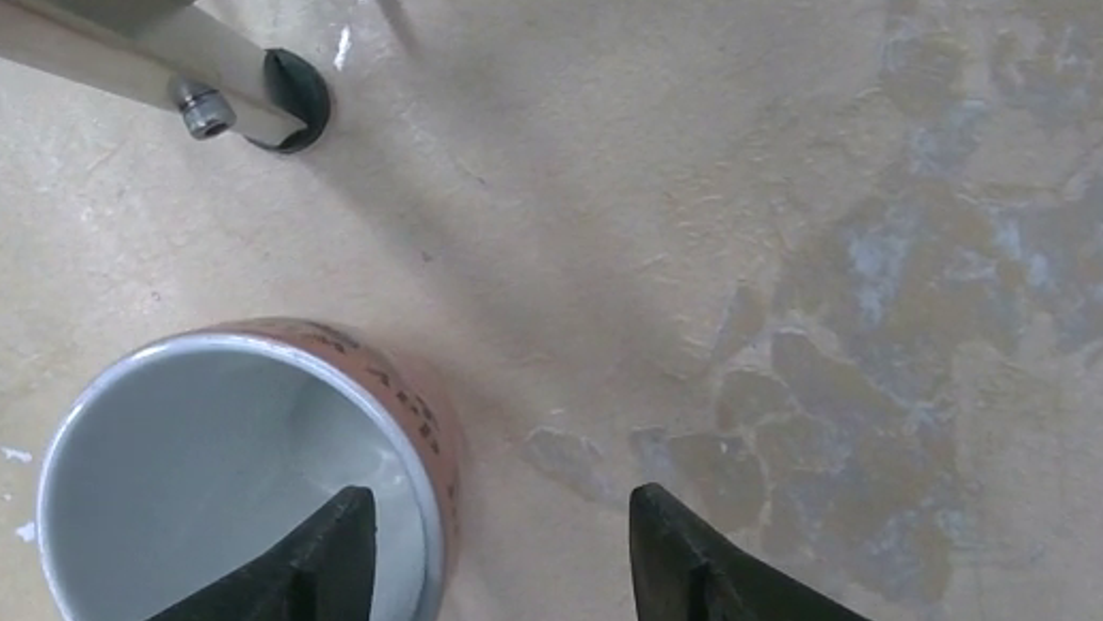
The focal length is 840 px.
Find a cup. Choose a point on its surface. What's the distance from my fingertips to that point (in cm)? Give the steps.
Where the fingertips would meet: pixel (500, 499), depth ≈ 15.0 cm
Cup: pixel (186, 506), depth ≈ 16.4 cm
Forward = object depth - fingertip depth = 16.4 - 15.0 = 1.4 cm
Right of the fingertips ≈ -6.2 cm
Down from the fingertips ≈ 0.3 cm
Total distance = √(forward² + right² + down²) = √(1.4² + (-6.2)² + 0.3²) = 6.4 cm
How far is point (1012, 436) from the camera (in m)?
0.208
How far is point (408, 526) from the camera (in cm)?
21.5
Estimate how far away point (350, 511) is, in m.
0.130
